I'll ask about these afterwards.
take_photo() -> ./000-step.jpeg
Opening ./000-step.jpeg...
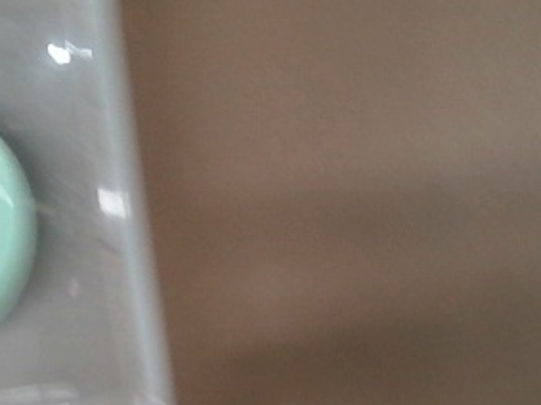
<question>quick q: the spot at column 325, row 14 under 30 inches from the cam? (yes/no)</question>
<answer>Yes</answer>
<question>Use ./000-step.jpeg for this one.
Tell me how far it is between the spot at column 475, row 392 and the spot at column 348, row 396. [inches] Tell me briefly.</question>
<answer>~2.7 inches</answer>
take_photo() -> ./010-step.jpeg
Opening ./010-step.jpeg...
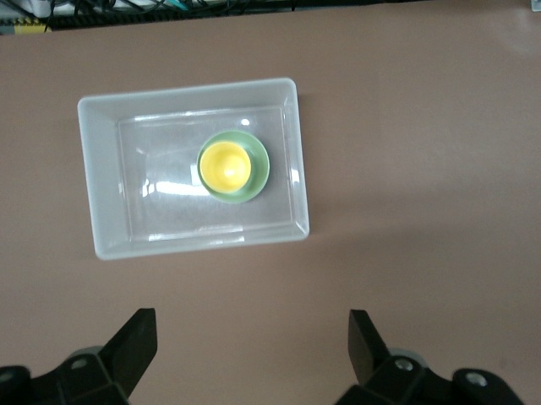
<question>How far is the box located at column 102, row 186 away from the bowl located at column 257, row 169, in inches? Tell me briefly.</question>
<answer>~9.7 inches</answer>
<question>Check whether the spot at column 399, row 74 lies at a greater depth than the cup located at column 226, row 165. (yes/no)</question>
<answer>Yes</answer>
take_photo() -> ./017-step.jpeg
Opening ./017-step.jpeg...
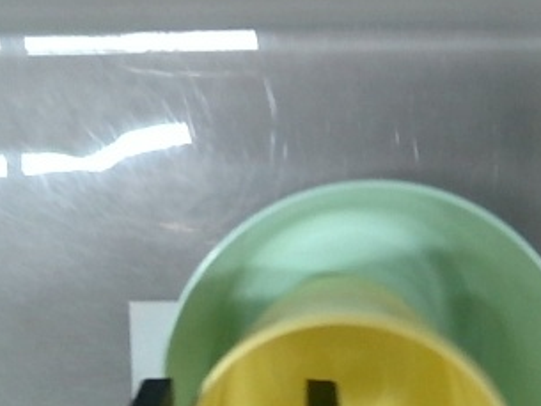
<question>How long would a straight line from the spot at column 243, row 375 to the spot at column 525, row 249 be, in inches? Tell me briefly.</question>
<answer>Straight line: 3.5 inches.</answer>
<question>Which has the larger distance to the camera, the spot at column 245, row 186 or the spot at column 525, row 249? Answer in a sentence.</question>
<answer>The spot at column 245, row 186 sits farther back.</answer>
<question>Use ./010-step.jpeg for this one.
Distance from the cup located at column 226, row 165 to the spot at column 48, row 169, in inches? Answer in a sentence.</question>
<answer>The distance is about 12.8 inches.</answer>
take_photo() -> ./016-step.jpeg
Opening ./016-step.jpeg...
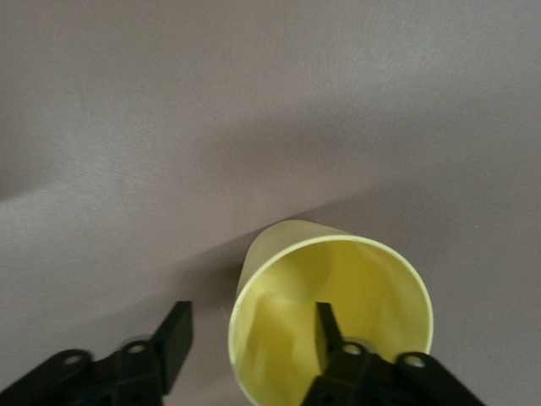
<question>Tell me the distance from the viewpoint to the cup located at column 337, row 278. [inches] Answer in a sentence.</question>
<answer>I'd estimate 7.3 inches.</answer>
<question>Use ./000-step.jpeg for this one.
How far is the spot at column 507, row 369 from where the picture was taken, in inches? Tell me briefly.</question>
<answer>Maybe 15.7 inches.</answer>
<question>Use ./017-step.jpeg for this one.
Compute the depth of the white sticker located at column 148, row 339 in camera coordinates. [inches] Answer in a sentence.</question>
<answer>It's 9.5 inches away.</answer>
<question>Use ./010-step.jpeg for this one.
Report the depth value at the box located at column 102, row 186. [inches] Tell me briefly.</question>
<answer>Estimated at 20.1 inches.</answer>
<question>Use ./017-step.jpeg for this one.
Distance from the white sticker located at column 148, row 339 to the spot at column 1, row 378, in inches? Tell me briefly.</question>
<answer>~2.1 inches</answer>
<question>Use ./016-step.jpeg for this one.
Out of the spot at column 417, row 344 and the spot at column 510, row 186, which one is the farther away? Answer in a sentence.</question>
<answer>The farther one is the spot at column 510, row 186.</answer>
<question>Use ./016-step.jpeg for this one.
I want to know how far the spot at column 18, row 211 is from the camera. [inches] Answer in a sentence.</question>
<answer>The spot at column 18, row 211 sits about 6.8 inches away.</answer>
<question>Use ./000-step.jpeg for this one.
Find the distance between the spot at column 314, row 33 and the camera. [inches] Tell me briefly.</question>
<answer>Depth: 15.3 inches.</answer>
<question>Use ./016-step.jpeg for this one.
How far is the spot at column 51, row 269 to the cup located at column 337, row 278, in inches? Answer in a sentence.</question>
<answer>They're about 6.3 inches apart.</answer>
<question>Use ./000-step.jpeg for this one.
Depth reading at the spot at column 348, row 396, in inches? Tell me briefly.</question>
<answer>15.1 inches, roughly.</answer>
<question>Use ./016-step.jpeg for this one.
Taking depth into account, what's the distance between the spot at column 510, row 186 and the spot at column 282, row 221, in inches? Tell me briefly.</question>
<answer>Looks like 5.9 inches.</answer>
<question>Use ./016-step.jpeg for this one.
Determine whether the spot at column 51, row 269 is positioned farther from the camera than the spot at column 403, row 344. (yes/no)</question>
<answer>Yes</answer>
